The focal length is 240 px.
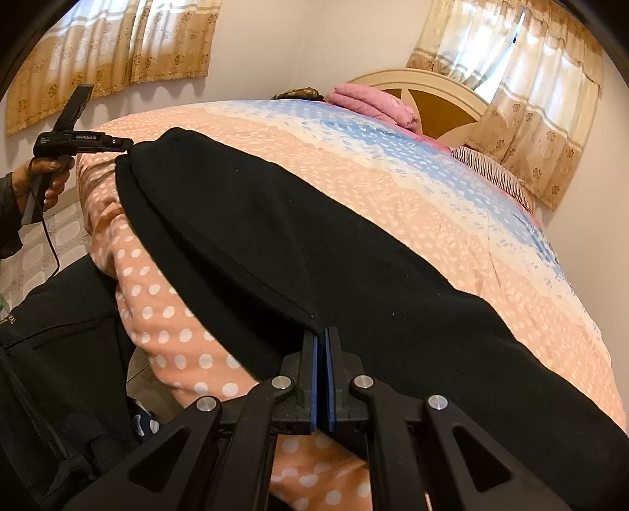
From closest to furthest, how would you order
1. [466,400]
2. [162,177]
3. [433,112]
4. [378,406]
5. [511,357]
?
[378,406], [466,400], [511,357], [162,177], [433,112]

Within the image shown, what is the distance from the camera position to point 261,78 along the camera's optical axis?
5.392ft

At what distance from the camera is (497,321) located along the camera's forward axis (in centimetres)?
16.3

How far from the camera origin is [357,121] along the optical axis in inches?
36.66

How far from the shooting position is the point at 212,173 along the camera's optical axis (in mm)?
225

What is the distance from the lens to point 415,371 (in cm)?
13.6

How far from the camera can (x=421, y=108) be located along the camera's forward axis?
1.41 meters

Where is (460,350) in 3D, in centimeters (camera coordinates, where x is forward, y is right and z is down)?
(14.7, 10.5, 5.7)

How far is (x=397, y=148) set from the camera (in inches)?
28.63

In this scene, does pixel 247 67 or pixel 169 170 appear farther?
pixel 247 67

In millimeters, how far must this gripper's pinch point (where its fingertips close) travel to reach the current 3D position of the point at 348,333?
26

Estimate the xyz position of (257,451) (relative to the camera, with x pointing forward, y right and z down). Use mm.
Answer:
(48, -15, 45)

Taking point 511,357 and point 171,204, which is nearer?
point 511,357

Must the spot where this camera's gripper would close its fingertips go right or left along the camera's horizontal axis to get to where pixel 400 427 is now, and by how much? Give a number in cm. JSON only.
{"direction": "right", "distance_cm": 2.3}

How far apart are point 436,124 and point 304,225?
1857mm

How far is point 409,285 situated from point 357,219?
0.247 feet

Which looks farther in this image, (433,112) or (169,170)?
(433,112)

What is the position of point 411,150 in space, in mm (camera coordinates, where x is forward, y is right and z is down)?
(778, 355, -454)

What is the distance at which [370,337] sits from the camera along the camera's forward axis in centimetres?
14.8

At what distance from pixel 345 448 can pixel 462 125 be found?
1.97m

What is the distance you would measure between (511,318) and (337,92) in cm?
171.1

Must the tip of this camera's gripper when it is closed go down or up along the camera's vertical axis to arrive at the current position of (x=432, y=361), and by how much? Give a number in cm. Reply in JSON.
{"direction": "down", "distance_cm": 2.3}

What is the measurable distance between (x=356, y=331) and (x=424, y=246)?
6.63 inches

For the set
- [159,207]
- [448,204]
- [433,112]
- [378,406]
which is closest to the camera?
[378,406]

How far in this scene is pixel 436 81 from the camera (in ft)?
4.00

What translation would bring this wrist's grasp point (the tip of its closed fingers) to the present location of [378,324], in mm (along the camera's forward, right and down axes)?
(24, 40, -2)
